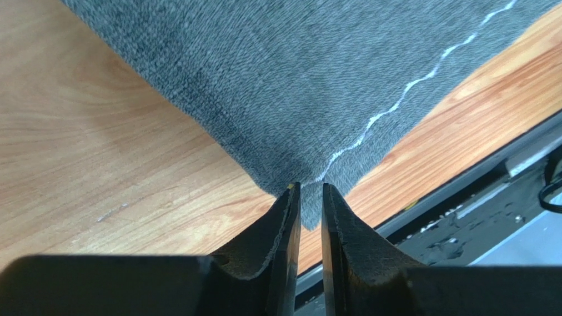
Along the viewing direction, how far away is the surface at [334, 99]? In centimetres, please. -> 15.2 centimetres
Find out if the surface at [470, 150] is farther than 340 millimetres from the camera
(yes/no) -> No
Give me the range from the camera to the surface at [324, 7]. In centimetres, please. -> 12.6 centimetres
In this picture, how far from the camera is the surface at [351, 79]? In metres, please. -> 0.149 metres
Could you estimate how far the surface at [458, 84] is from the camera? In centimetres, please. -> 18.7 centimetres
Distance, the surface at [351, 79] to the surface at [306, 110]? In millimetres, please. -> 23 millimetres
